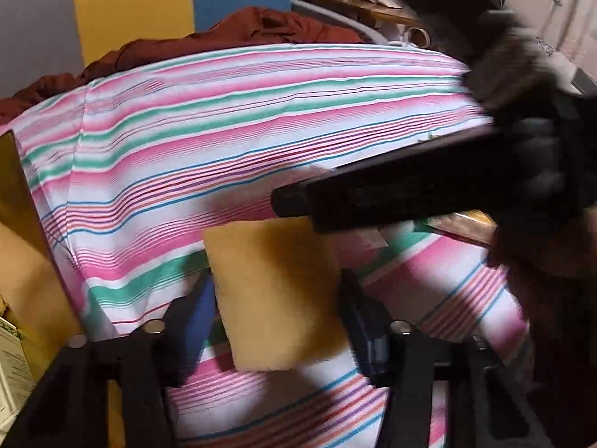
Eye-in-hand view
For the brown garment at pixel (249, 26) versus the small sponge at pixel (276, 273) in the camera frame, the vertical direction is up.
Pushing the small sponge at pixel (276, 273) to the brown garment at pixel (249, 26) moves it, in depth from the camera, farther
